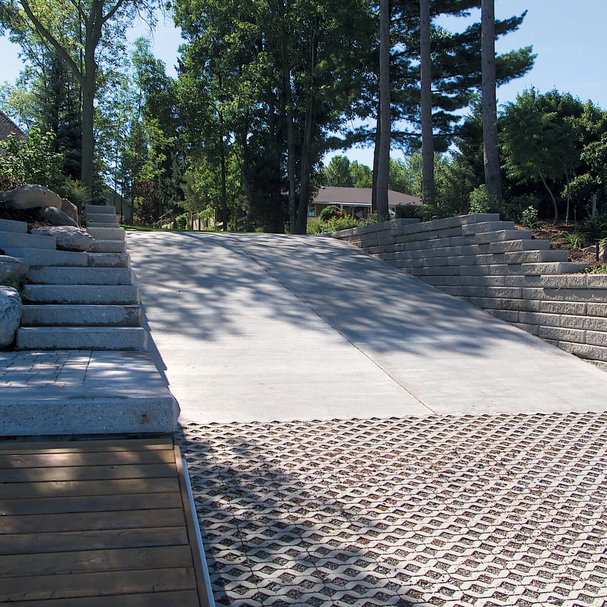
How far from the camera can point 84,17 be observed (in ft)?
59.1

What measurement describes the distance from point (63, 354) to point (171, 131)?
28153mm

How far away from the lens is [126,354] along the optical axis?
503cm

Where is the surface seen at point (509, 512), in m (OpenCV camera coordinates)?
(1.12, 1.13, 3.22)

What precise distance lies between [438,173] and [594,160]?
39.2 feet

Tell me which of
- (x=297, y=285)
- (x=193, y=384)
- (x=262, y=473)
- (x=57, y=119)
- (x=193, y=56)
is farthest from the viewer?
(x=193, y=56)

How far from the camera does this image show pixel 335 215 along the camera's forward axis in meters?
28.8

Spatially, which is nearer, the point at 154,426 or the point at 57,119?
the point at 154,426

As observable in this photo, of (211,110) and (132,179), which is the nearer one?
(211,110)

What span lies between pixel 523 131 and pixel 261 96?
19.6 metres

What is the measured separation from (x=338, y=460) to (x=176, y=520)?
1.50m

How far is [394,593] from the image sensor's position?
2449 mm

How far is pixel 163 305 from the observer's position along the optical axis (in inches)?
310

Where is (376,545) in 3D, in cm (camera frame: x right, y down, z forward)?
(35, 115, 282)

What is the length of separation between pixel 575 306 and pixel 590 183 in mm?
6324

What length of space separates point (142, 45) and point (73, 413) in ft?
141

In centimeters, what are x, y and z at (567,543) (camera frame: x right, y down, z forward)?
(130, 118, 293)

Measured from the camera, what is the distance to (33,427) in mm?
3332

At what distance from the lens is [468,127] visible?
20.8 metres

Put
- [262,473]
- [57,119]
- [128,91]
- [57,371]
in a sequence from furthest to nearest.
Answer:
[128,91], [57,119], [57,371], [262,473]

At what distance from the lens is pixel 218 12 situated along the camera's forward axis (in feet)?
87.2

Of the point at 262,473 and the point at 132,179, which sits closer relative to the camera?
the point at 262,473

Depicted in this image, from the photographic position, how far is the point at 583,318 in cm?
697
